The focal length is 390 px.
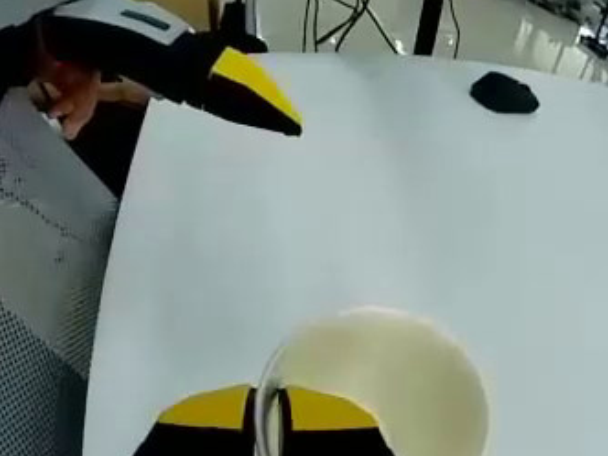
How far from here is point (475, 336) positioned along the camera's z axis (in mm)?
242

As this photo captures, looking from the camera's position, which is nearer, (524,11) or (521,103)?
(521,103)

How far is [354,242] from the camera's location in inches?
11.25

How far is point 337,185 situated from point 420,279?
10.5 cm

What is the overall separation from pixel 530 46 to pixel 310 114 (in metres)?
3.463

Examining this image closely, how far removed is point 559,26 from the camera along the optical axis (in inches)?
136.73

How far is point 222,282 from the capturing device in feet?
0.838

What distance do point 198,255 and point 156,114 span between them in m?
0.195

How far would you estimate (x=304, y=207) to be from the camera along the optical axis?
30.5 centimetres

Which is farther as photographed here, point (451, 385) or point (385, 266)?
point (385, 266)

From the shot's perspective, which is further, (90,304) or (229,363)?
(90,304)

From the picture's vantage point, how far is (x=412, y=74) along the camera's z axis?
0.466 m

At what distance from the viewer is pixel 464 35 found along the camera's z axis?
2.669 metres

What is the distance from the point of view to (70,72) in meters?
0.179

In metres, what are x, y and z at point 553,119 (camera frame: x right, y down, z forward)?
(0.349, -0.140, 0.439)

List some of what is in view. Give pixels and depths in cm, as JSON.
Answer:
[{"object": "black mouse", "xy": [504, 92], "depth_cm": 42.6}, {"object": "top cup", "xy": [400, 400], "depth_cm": 12.7}]

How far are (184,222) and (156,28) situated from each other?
0.538ft

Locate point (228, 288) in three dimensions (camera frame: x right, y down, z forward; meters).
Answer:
(-0.050, 0.041, 0.254)
